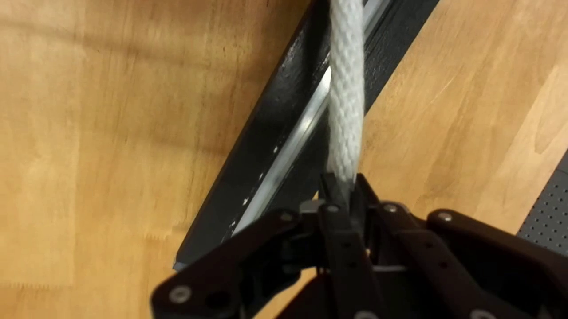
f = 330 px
Is point 273,163 nearer the camera than point 138,145 is? -> yes
whats closer to the camera the pale central groove near 286,159 or point 198,165 -> The pale central groove near 286,159 sits closer.
I'd like the distance from the camera to point 195,305. Roughly is fine. -> That's 8 cm.
What's the depth to point 131,117? Roughly is fine. -> Roughly 25 cm.
Measure the straight-line distance from point 131,117 to the pale central groove near 286,159. Roughly is fine. -> Roughly 12 cm in a straight line.
How far is point 98,63 from me, looking through this camera? Roughly is fine. -> Roughly 23 cm from the viewpoint.
From point 138,145, how far is point 98,63? Roughly is fine. -> Estimated: 6 cm.
camera to point 272,53 distance pls
Roughly is fine. -> Close to 25 cm.
